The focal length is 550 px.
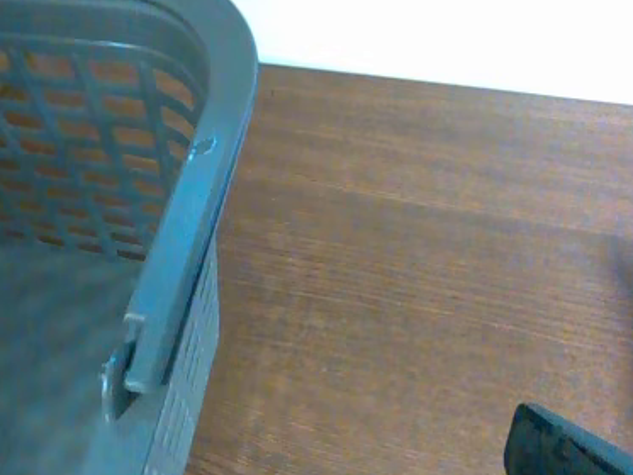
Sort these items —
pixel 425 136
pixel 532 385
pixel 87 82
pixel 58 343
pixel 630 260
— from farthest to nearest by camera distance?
pixel 425 136
pixel 630 260
pixel 532 385
pixel 58 343
pixel 87 82

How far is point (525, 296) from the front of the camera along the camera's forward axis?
0.47 meters

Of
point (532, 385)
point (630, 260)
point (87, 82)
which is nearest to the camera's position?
point (87, 82)

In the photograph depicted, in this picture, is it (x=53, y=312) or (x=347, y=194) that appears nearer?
(x=53, y=312)

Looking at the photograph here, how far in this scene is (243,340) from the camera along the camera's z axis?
0.44m

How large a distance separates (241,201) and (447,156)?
0.20 m

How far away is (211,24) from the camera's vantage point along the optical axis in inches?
8.36

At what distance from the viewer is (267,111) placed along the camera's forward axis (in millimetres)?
558

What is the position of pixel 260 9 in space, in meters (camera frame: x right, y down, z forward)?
(-0.056, -0.224, 0.540)

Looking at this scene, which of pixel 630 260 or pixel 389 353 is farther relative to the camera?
pixel 630 260

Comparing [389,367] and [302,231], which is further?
[302,231]

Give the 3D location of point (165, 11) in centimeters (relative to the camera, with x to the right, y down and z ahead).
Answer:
(-6.3, -9.4, 22.3)

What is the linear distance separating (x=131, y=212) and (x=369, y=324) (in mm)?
207

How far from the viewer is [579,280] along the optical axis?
18.66 inches

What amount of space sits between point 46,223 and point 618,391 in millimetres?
440

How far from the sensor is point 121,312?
40.5cm

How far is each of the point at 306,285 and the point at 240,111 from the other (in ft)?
0.94

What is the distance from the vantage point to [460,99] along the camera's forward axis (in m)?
0.57

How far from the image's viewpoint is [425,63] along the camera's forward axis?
567mm

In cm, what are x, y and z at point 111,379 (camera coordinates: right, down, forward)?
(-5.6, 3.9, 14.4)

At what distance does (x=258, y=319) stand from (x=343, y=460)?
0.12 meters

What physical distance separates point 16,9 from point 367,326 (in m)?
0.33

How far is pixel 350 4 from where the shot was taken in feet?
1.71
